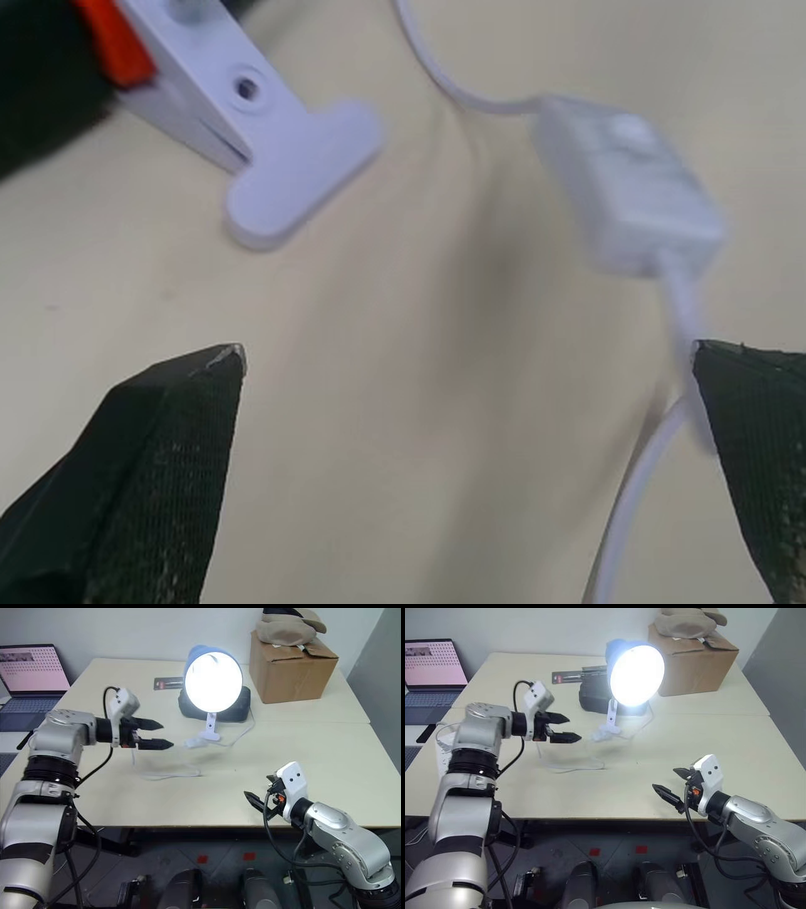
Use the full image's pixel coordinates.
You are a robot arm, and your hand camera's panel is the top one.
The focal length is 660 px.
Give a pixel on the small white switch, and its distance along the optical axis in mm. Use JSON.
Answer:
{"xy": [627, 185], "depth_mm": 158}

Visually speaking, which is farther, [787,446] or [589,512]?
[589,512]

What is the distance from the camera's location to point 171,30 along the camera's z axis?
0.229m

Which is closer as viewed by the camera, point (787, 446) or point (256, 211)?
point (787, 446)

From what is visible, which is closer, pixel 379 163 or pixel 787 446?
pixel 787 446

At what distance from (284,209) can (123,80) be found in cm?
7.9

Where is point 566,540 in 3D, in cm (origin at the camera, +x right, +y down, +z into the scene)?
(5.0, 7.2, 19.9)

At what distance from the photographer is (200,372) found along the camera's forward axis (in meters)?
0.085

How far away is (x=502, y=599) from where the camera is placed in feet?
0.624

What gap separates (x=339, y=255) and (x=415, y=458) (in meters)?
0.082

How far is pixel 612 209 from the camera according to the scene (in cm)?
15.2

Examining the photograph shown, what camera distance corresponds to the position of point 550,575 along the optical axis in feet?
0.636

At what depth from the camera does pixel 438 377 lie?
0.225 m

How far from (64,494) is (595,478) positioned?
0.582 ft

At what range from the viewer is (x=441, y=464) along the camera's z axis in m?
0.210

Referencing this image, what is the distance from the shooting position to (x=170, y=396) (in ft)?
0.247

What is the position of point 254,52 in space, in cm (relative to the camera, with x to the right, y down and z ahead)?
(-5.6, -9.3, 24.7)
